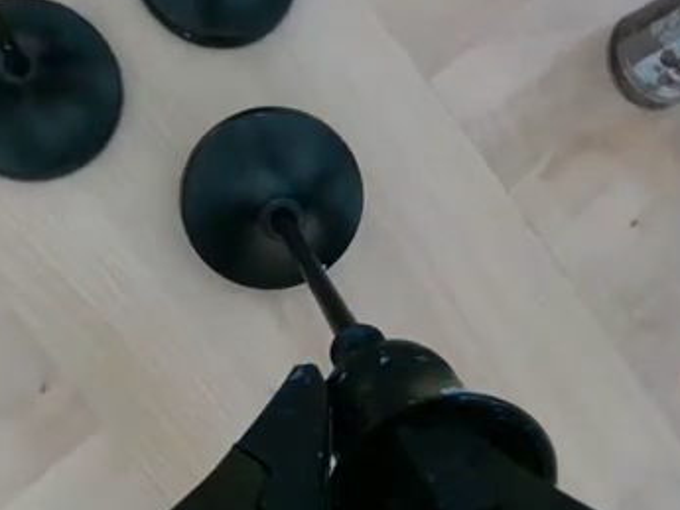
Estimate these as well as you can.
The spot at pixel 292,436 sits eight centimetres from the camera.
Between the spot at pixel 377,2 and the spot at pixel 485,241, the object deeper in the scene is the spot at pixel 377,2.
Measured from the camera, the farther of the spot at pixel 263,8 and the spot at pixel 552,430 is the spot at pixel 552,430.
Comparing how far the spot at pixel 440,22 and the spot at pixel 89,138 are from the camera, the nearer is the spot at pixel 89,138.
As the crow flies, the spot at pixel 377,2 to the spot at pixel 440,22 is five centimetres.
